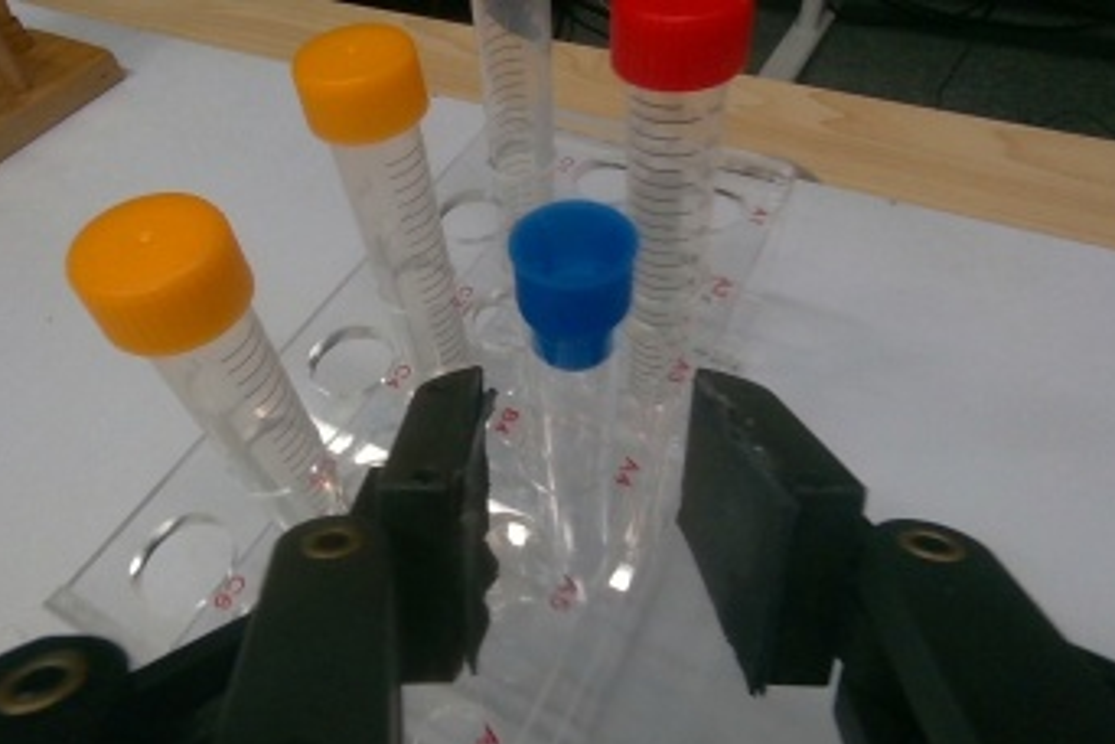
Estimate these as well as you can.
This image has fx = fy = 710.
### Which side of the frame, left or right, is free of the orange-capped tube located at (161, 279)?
right

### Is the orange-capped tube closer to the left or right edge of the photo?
left

